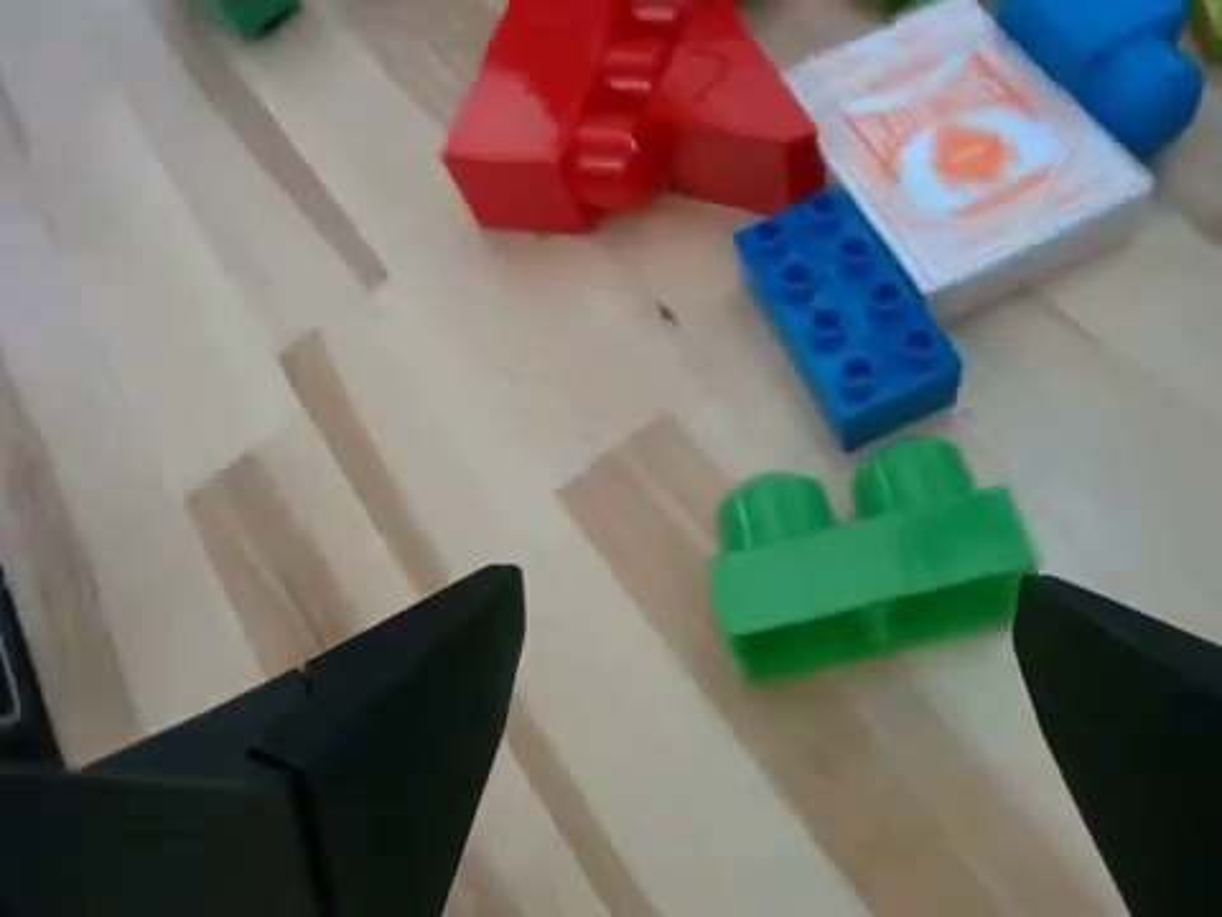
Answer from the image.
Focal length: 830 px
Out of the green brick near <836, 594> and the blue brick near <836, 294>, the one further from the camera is the blue brick.
